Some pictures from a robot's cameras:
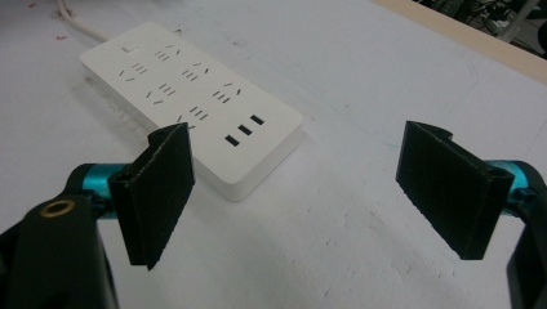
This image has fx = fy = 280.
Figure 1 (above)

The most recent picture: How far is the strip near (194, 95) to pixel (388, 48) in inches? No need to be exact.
9 inches
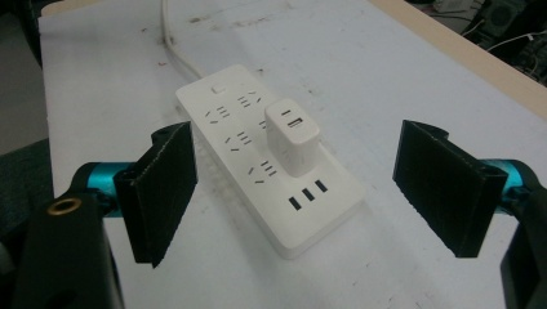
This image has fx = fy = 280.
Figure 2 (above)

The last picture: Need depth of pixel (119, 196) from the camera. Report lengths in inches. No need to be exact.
3 inches
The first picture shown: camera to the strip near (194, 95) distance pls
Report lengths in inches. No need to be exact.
9 inches
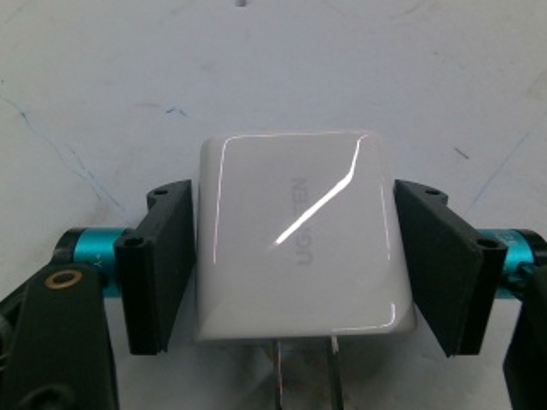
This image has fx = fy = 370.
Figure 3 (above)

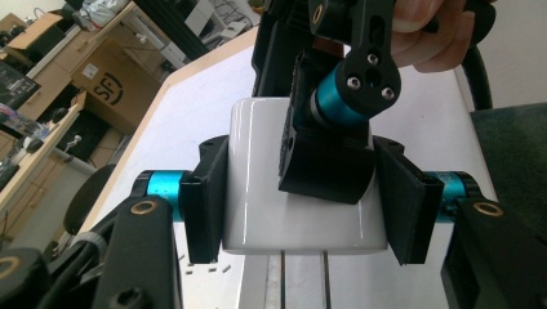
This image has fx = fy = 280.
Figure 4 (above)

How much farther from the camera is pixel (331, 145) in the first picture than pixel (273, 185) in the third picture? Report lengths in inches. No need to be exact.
6 inches
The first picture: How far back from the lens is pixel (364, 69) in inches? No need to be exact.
12 inches
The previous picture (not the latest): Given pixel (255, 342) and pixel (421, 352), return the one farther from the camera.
pixel (421, 352)
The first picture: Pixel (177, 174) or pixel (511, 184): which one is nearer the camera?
pixel (511, 184)
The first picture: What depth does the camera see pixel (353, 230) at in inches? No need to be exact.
8 inches
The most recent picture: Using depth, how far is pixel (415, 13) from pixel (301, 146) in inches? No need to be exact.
3 inches
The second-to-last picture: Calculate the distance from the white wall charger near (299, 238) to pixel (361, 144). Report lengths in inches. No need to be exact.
1 inch
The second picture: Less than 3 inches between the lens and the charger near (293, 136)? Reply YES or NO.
NO
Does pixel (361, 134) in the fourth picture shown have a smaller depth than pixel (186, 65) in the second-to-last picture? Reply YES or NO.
YES
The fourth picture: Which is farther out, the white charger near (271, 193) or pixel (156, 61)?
pixel (156, 61)
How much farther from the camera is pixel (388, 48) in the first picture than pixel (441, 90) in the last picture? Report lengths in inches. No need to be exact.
4 inches
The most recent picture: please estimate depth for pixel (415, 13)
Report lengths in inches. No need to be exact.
4 inches
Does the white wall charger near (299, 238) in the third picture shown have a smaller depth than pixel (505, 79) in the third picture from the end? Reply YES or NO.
YES
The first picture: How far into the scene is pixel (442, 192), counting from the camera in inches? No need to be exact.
3 inches
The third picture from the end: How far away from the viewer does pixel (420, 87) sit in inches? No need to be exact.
14 inches
